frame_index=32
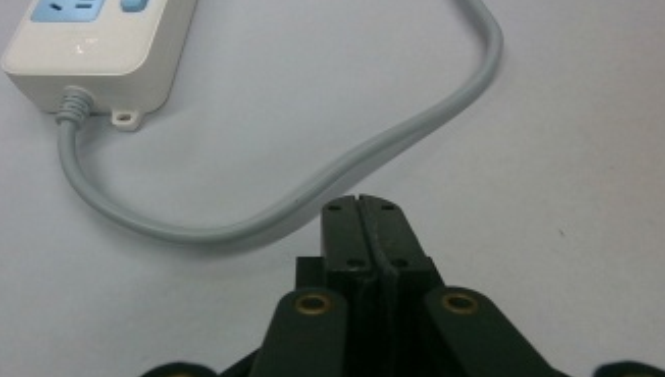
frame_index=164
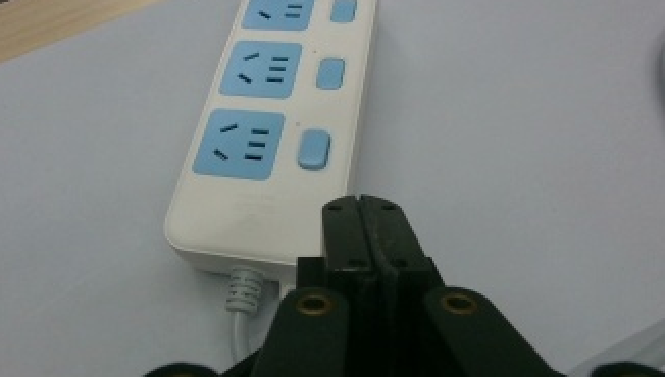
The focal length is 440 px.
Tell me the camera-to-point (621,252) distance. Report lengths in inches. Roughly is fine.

7 inches

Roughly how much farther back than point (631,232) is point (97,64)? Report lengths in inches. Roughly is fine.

3 inches

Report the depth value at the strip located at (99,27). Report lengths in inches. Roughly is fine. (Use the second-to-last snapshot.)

8 inches

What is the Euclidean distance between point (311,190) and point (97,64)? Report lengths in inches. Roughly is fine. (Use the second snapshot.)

7 inches

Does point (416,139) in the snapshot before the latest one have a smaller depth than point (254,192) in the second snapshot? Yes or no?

No

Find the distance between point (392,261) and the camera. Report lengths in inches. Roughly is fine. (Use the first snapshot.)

3 inches

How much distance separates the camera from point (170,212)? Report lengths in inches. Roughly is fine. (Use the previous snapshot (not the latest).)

8 inches

